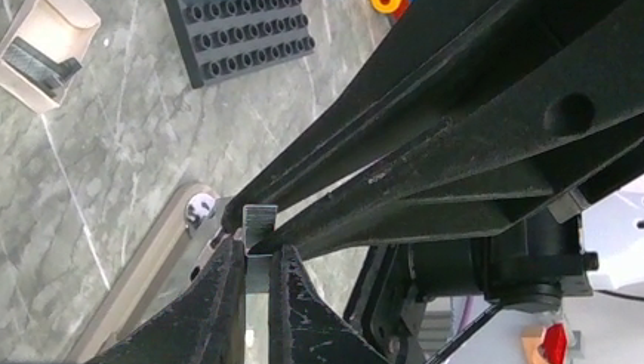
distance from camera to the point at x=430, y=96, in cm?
Around 14.5 cm.
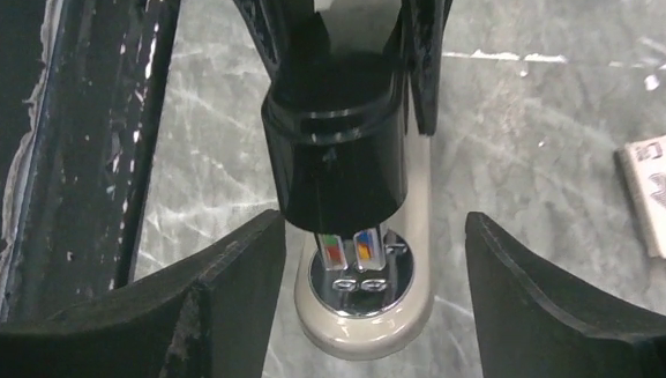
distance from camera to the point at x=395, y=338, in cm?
Around 12.2 cm.
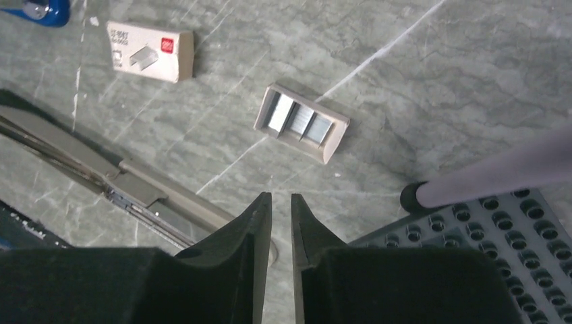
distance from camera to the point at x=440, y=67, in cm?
Around 15.8 cm.
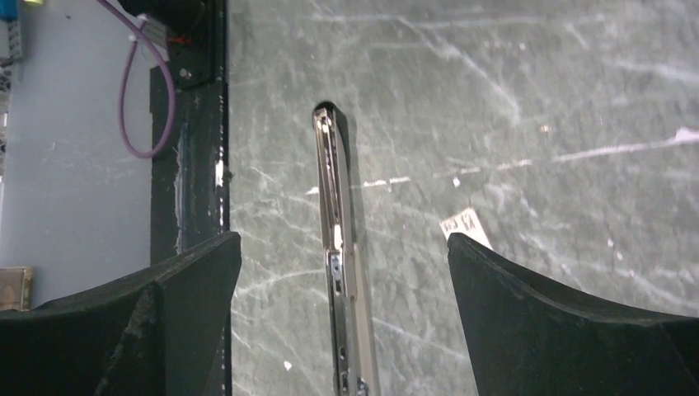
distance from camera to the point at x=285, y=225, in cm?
Around 37.9 cm.
